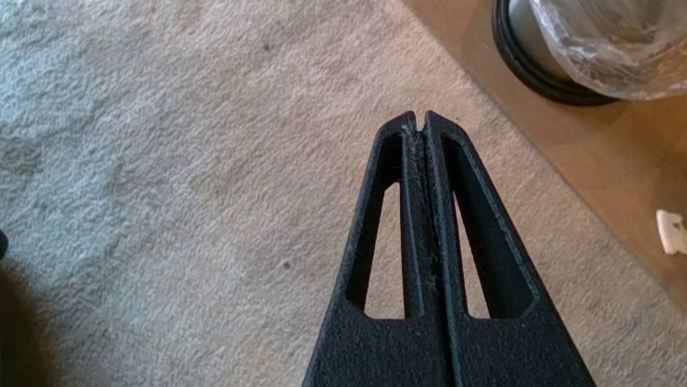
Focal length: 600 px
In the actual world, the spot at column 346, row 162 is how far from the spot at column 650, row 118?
15.8 in.
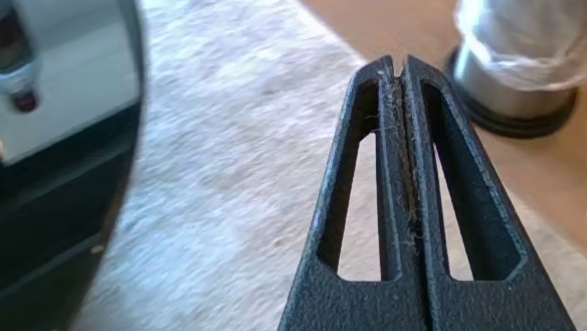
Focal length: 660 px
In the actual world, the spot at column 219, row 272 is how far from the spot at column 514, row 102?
20.3 in.
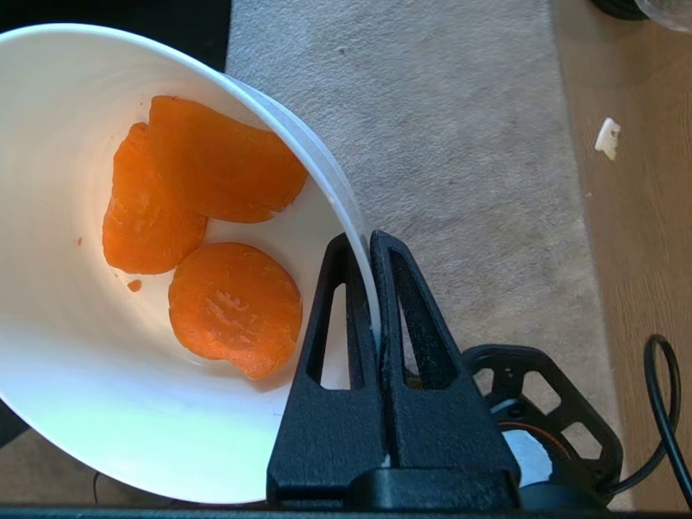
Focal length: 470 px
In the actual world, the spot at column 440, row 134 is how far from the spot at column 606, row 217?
13.5 in.
